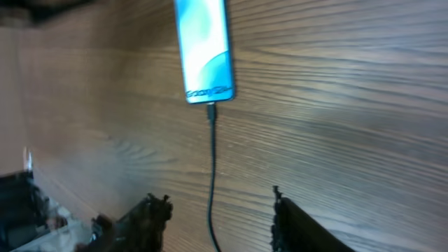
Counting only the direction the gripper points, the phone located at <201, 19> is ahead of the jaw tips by 24 centimeters.
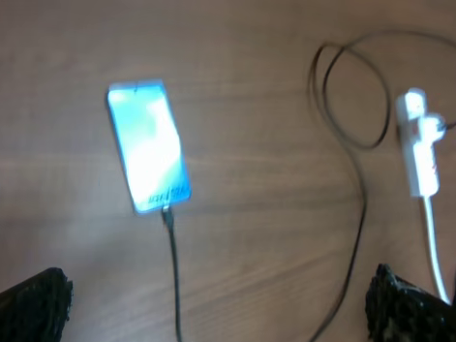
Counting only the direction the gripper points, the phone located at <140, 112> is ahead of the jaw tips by 32 centimeters.
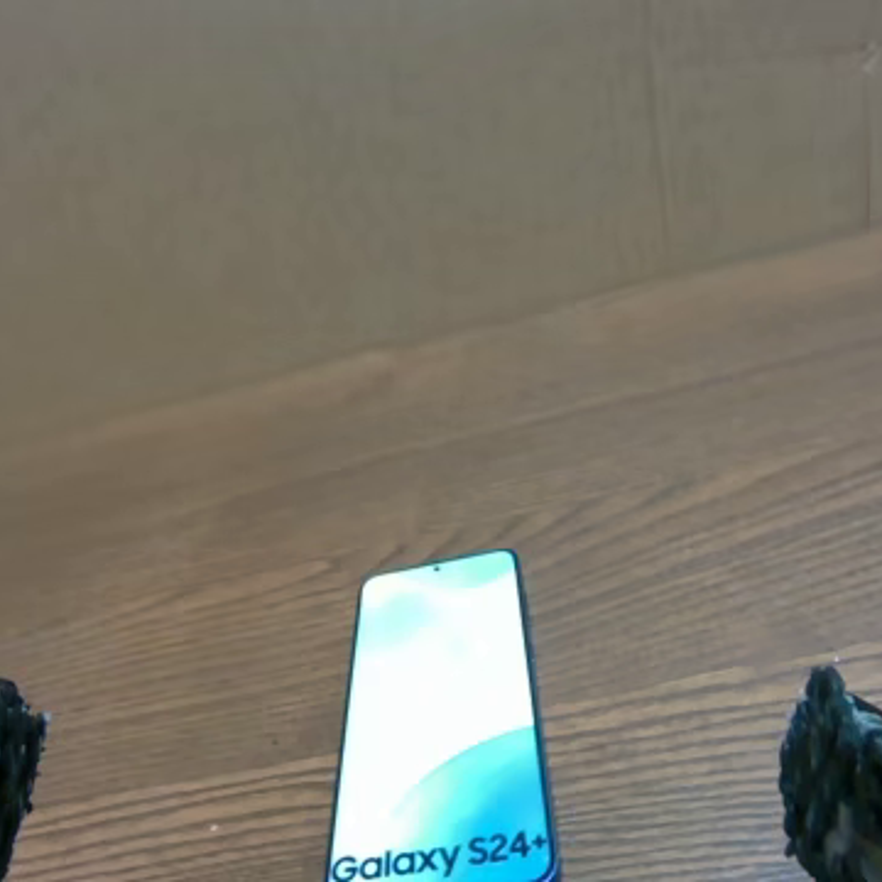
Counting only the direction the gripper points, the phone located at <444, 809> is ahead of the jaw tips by 11 centimeters.
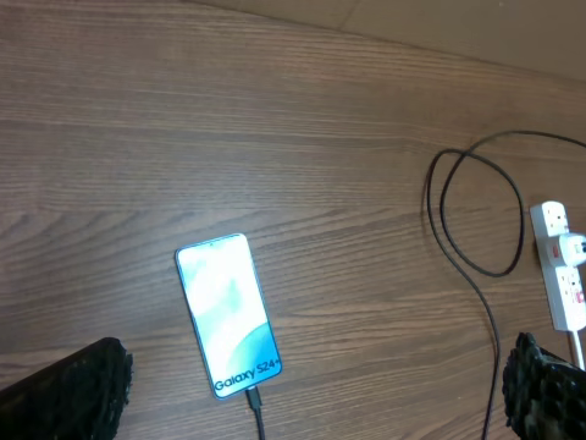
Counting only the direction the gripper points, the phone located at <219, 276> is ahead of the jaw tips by 28 centimeters.
